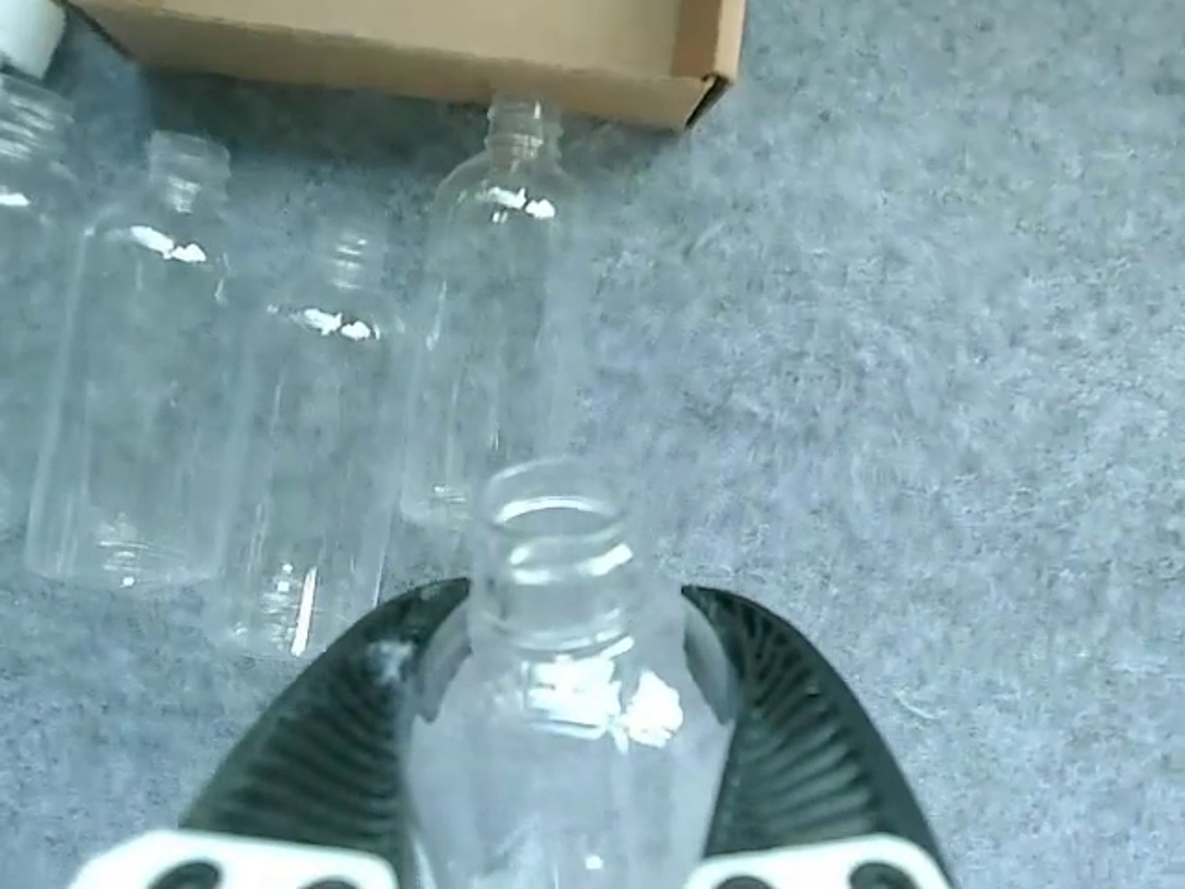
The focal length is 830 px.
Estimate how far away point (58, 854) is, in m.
0.24
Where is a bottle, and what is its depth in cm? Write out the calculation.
Pixel: (141, 449)
Opposite edges: (115, 588), (199, 140)
Size in the image = sqrt((199 - 115)^2 + (588 - 140)^2) = 456 px
Actual size ≈ 12.5 cm
Depth = focal length * actual size / size in the image = 830 * 12.5 / 456 = 22.8 cm
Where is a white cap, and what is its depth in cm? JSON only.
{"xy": [26, 56], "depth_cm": 20.1}
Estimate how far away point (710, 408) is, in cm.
24.5
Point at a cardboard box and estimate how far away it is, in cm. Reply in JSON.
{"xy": [278, 41], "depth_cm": 19.9}
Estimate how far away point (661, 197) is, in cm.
23.8
